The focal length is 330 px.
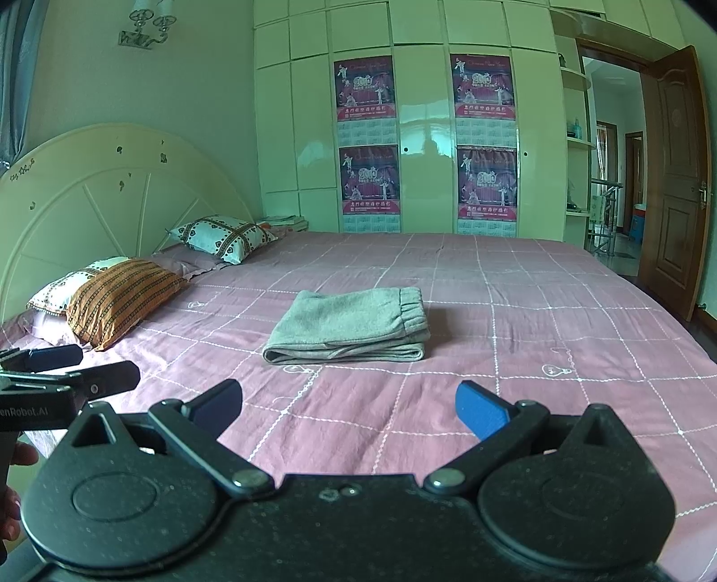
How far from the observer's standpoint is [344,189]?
211.9 cm

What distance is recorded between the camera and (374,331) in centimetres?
60.5

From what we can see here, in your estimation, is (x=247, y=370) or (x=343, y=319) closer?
(x=247, y=370)

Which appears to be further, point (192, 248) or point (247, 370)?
point (192, 248)

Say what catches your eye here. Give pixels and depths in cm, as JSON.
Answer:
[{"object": "pink sheet", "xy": [537, 313], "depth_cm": 68.5}, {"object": "pink pillow", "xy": [192, 262], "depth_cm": 118.2}]

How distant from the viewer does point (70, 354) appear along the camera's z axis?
20.3 centimetres

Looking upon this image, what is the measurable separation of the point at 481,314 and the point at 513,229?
1521 millimetres

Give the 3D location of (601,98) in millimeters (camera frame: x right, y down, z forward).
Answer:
(4216, -3456, 3645)

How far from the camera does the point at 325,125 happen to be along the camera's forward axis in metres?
1.97

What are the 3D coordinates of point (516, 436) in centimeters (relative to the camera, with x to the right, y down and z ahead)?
(4.1, 3.3, 7.1)

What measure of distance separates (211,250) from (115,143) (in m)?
0.67

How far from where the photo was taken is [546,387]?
447 millimetres

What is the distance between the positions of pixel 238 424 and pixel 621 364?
65.6cm

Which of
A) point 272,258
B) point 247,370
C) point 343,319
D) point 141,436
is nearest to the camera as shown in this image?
point 141,436

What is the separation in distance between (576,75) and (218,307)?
2.47 metres

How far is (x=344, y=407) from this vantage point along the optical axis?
0.46 m

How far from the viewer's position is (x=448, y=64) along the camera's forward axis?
1.61 meters

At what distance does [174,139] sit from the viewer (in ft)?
4.41
